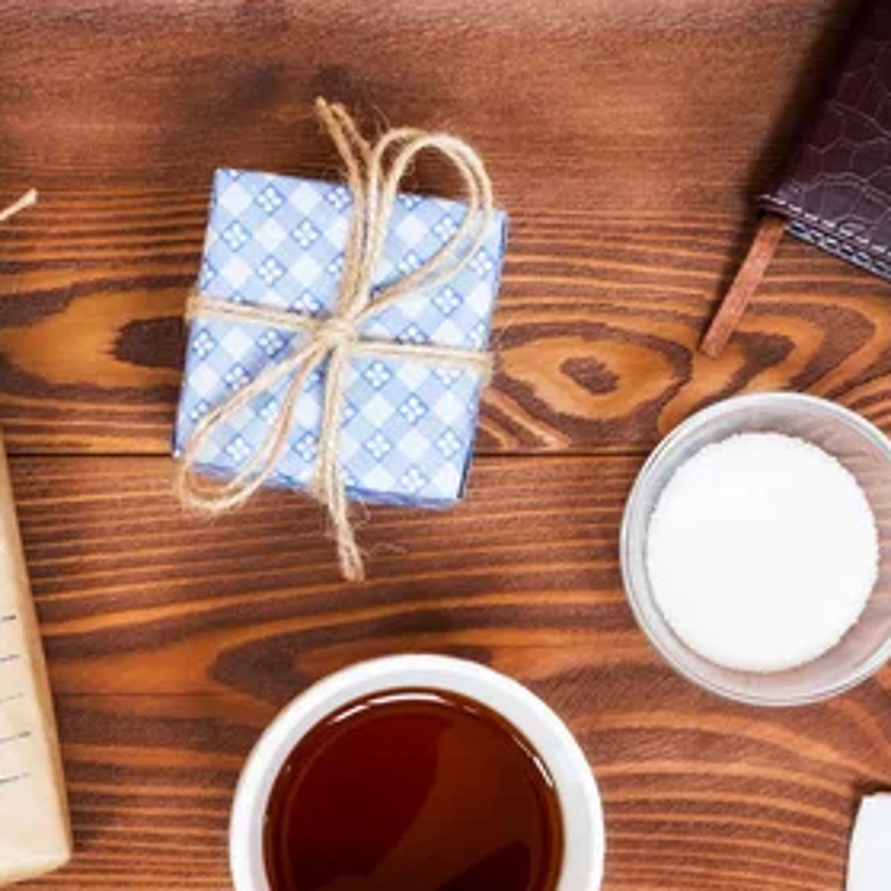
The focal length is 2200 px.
Q1. Report the depth value at the spot at (234,209). A rough figure will do. Tell me briefly.
A1. The camera depth at the spot at (234,209) is 55cm.

Q2. Please verify whether the lens is less than 100cm from the ribbon bow on gift box near (343,324). Write 1 for yes and 0 for no.
A2. 1

Q3. Depth of the spot at (311,46) from the viewer? A rough figure will do. Use a full sentence.
A3. From the look of it, the spot at (311,46) is 59cm from the camera.

Q4. From where this photo was taken, how far away is the spot at (742,736)? A rough figure will do. Use a full sentence.
A4. The camera's distance to the spot at (742,736) comes out to 60cm.

